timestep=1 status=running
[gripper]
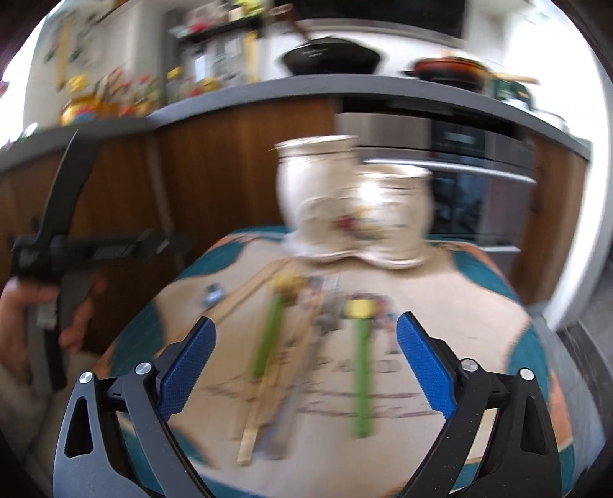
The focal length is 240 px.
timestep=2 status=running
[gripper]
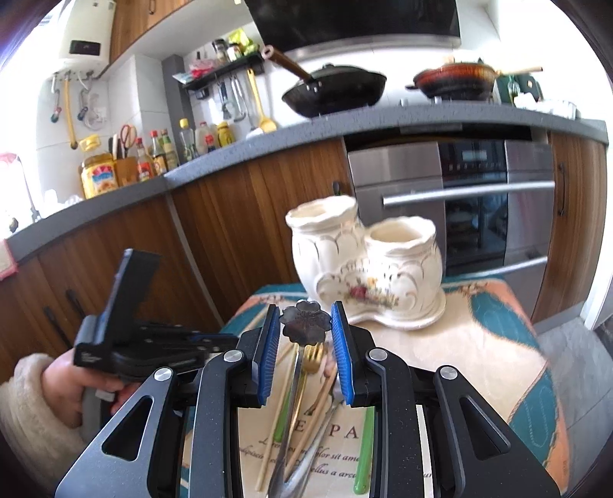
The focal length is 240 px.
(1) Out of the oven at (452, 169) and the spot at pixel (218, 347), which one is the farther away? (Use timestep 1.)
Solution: The oven at (452, 169)
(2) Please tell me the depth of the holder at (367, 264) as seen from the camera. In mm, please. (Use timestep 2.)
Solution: 241 millimetres
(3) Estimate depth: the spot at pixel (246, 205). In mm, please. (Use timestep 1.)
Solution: 544 millimetres
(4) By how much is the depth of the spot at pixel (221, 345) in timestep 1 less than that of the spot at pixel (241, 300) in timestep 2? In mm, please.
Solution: 471 millimetres
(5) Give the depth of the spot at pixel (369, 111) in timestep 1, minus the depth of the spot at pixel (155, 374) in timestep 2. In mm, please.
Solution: 370 millimetres
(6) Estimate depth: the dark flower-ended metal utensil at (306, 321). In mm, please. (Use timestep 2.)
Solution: 118 millimetres
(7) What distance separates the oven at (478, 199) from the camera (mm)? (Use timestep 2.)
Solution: 429 millimetres
